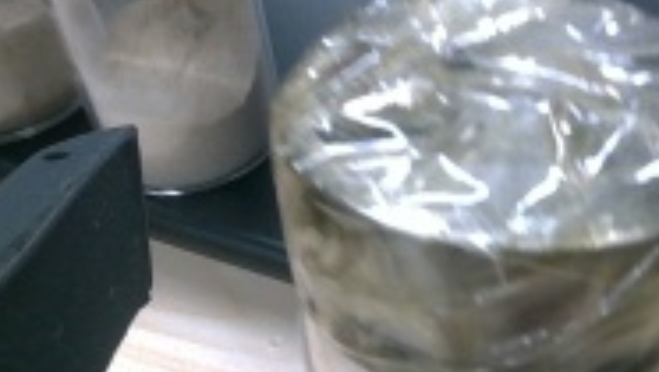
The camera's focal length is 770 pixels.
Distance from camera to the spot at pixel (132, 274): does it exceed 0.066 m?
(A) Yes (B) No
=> (A) Yes
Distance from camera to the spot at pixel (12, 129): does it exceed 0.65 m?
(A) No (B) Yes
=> (A) No
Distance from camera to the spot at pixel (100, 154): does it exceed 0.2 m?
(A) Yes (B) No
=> (B) No
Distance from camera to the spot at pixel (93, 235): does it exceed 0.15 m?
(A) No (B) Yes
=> (A) No
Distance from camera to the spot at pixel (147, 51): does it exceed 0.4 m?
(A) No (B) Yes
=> (A) No
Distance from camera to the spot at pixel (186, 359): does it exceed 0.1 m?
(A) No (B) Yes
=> (B) Yes
